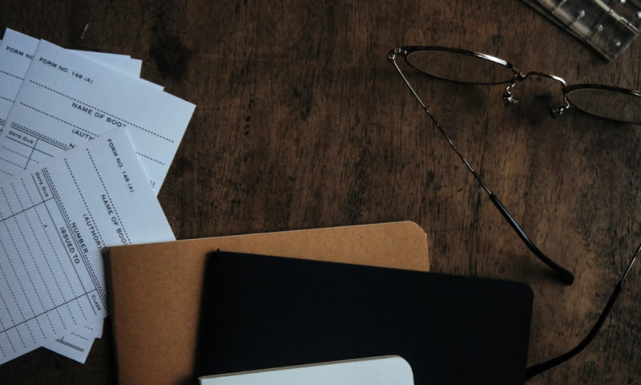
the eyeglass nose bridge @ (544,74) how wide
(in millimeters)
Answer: 20mm.
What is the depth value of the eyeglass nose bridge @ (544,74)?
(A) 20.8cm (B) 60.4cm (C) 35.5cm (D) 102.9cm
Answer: (C) 35.5cm
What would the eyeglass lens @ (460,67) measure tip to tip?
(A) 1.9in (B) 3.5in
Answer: (A) 1.9in
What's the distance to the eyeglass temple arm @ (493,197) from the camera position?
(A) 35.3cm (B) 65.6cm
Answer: (A) 35.3cm
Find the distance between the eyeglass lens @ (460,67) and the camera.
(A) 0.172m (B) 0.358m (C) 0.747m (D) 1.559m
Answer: (B) 0.358m
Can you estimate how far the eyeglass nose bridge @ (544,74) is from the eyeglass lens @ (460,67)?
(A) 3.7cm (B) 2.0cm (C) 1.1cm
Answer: (A) 3.7cm
